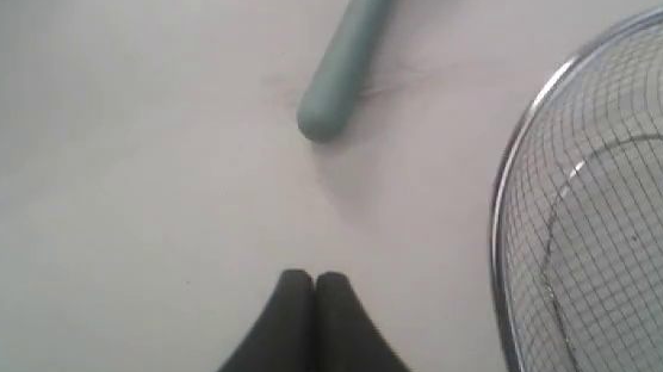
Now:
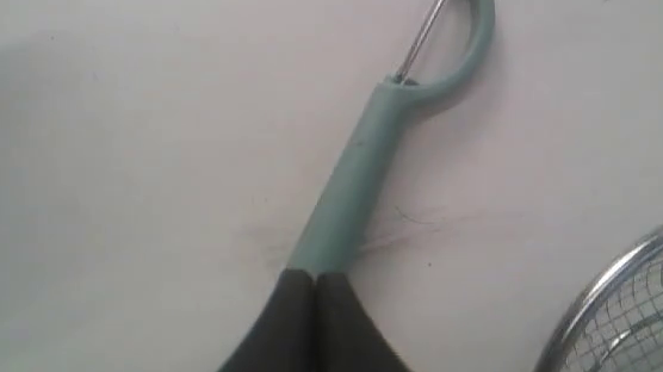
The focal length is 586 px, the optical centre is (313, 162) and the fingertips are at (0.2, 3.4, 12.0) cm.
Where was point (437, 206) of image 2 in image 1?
[429, 57]
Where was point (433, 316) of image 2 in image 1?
[426, 151]
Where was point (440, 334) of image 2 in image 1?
[432, 166]
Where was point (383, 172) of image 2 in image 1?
[382, 23]
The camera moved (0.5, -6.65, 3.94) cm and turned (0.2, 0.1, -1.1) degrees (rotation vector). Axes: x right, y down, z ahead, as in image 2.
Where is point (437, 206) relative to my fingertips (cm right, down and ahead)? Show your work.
In image 1: (429, 57)
Lens distortion: small
With the camera's turn undone = (429, 57) rotated by (-0.2, -0.1, 1.1) degrees = (430, 61)
Parallax in y = 61 − 206 = -145 px
Pixels from centre = 61 − 162 = -101 px
Depth = (focal length × move down − pixels from centre × move ahead) / parallax = (586 × (-6.65) − (-101) × 3.94) / (-145) = (-3896.9 − (-397.94)) / (-145) = -3498.96 / (-145) = 24.1 cm
Right of the camera = (x − centre x) × depth / focal length = (437 − 313) × 24.1 / 586 = 5.1 cm
Down from the camera = (y − centre y) × depth / focal length = (206 − 162) × 24.1 / 586 = 1.8 cm
From the fingertips = (right, down, depth) − fingertips = (5.1, 1.8, 24.1) − (0.2, 3.4, 12.0) = (4.9, -1.6, 12.1) cm
Would the fingertips close on that exact spot? no
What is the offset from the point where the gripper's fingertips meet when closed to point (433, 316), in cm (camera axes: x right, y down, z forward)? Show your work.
In image 1: (426, 151)
Lens distortion: small
With the camera's turn undone = (426, 151) rotated by (-0.2, -0.1, 1.1) degrees = (425, 155)
Parallax in y = 155 − 316 = -161 px
Pixels from centre = 155 − 162 = -7 px
Depth = (focal length × move down − pixels from centre × move ahead) / parallax = (586 × (-6.65) − (-7) × 3.94) / (-161) = (-3896.9 − (-27.58)) / (-161) = -3869.32 / (-161) = 24.0 cm
Right of the camera = (x − centre x) × depth / focal length = (433 − 313) × 24.0 / 586 = 4.9 cm
Down from the camera = (y − centre y) × depth / focal length = (316 − 162) × 24.0 / 586 = 6.3 cm
From the fingertips = (right, down, depth) − fingertips = (4.9, 6.3, 24.0) − (0.2, 3.4, 12.0) = (4.7, 2.9, 12.0) cm
Would the fingertips close on that exact spot? no
